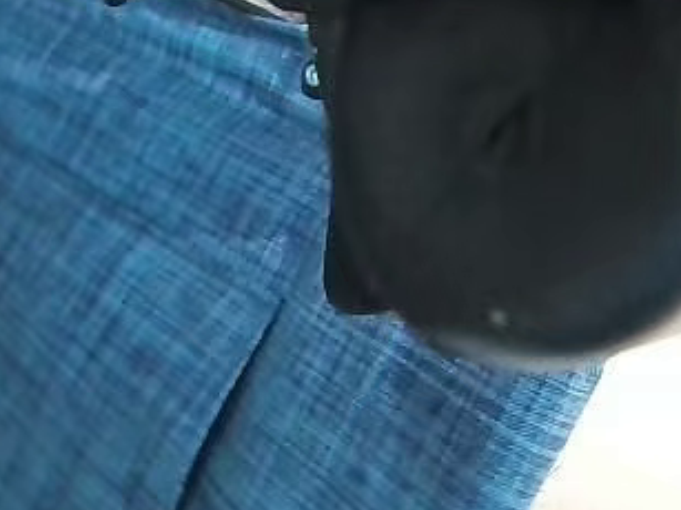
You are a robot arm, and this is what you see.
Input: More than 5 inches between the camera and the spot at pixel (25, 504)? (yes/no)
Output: yes
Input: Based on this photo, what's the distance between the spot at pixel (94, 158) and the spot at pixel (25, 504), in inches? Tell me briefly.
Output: It's about 4.9 inches.
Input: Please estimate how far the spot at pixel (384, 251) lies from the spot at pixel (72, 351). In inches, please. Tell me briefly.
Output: It comes to 9.3 inches.
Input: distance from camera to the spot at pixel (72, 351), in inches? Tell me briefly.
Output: 10.5 inches or so.
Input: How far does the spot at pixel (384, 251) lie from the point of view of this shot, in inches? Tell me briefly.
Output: That's 2.1 inches.
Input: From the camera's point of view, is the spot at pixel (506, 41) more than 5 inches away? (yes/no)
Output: no
